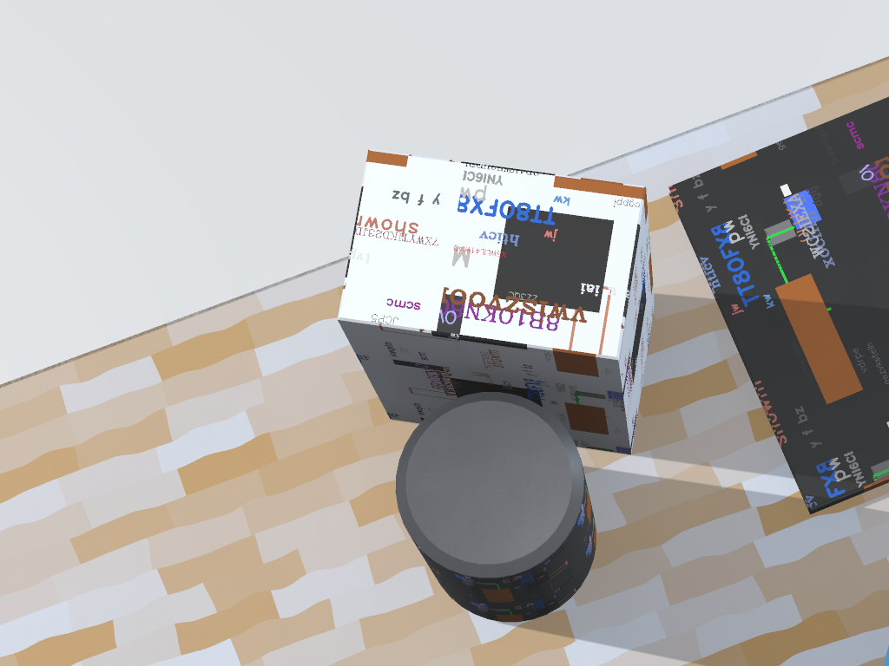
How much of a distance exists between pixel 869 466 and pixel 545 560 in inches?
6.59

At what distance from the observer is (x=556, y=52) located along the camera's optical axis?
1.801m

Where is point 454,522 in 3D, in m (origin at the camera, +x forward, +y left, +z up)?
(0.971, -0.003, -0.066)

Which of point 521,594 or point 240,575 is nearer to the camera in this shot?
point 521,594

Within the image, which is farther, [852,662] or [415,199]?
[852,662]

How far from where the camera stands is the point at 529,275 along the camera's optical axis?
0.945m

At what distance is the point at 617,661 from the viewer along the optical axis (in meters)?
1.077

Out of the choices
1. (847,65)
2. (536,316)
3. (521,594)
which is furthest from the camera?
(847,65)

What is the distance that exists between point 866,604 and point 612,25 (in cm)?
79.1

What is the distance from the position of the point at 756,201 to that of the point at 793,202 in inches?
0.56

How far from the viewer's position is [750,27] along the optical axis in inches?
70.61

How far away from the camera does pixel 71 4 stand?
1840 millimetres

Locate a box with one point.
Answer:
(501,291)

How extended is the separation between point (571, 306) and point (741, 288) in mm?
173

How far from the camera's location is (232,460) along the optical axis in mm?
1109

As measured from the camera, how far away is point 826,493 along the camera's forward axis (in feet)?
3.527

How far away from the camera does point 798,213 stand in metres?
1.102

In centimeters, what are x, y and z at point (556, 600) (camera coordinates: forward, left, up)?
(106.1, -4.3, -10.1)
